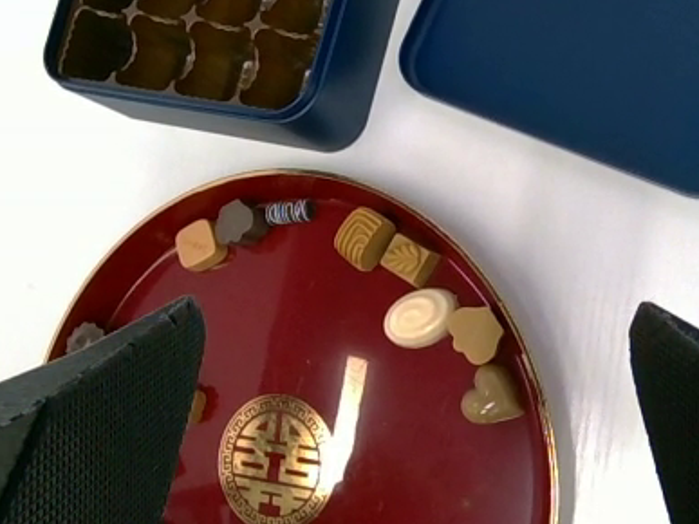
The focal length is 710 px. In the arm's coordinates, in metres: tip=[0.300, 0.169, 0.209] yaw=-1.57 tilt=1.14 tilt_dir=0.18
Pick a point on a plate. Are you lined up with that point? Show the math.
Plate: at (410, 497)
Going straight down, the gripper lands at: (574, 362)
Error right in the image ≈ -0.080 m
Error up in the image ≈ -0.063 m
Image right, in the arm's axes = (cos(yaw), sin(yaw)) = (cos(-1.57), sin(-1.57)) = (0.001, -1.000)
Image up, in the arm's axes = (-sin(yaw), cos(yaw)) = (1.000, 0.001)
Move = error right · image right + error up · image up = -0.080 · (0.001, -1.000) + (-0.063) · (1.000, 0.001) = (-0.063, 0.080) m
New position = tip + move = (0.300, 0.169) + (-0.063, 0.080) = (0.237, 0.249) m
Distance to move = √((-0.063)² + 0.080²) = 0.102 m
Lined up (within 0.02 m)? 0.102 ≥ 0.02, so no
